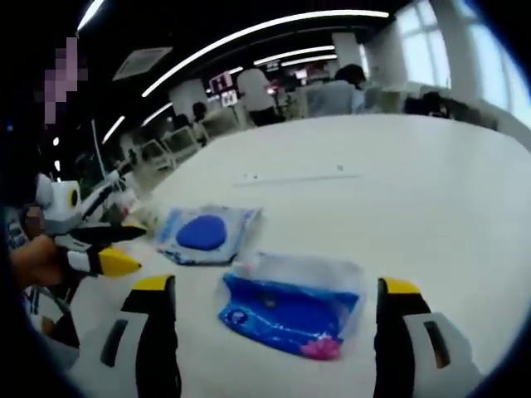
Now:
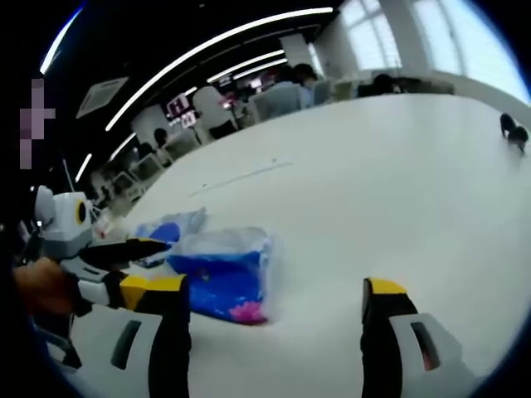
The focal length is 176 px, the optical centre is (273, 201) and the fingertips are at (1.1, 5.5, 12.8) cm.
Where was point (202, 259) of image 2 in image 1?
[276, 287]
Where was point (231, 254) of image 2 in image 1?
[315, 289]
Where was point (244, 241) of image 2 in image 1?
[334, 277]
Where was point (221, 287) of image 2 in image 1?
[290, 318]
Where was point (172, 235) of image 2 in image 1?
[218, 232]
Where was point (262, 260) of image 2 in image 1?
[354, 302]
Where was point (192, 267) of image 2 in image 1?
[255, 290]
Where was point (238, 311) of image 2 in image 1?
[311, 346]
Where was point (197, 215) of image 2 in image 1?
[254, 217]
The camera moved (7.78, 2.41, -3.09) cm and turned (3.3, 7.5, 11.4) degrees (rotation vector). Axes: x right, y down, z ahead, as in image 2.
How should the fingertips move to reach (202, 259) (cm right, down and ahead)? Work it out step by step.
Same point in image 1: (276, 287)
Lens distortion: too large to triangulate
Estimated depth ≈ 17.7 cm
Right of the camera ≈ -7.9 cm
Down from the camera ≈ 6.4 cm
Offset = (right, down, depth) - fingertips = (-7.9, 6.4, 17.7) - (1.1, 5.5, 12.8) = (-9.0, 0.9, 4.9) cm
Would the fingertips close on that exact spot? no
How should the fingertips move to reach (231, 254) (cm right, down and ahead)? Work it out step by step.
Same point in image 1: (315, 289)
Lens distortion: too large to triangulate
Estimated depth ≈ 17.2 cm
Right of the camera ≈ -4.4 cm
Down from the camera ≈ 5.5 cm
Offset = (right, down, depth) - fingertips = (-4.4, 5.5, 17.2) - (1.1, 5.5, 12.8) = (-5.5, 0.0, 4.4) cm
Would the fingertips close on that exact spot? no
